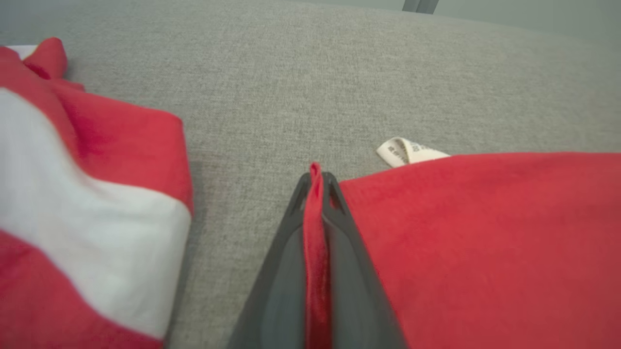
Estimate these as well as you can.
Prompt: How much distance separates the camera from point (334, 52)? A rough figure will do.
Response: 6 inches

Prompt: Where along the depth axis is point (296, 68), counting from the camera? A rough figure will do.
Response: 6 inches

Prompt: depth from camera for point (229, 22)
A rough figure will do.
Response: 7 inches

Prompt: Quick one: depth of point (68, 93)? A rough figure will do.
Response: 3 inches

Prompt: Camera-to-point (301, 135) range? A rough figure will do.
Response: 5 inches

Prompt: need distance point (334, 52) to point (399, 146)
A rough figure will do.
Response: 3 inches

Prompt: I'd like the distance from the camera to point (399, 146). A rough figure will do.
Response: 4 inches

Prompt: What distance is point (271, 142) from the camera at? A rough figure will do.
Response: 4 inches

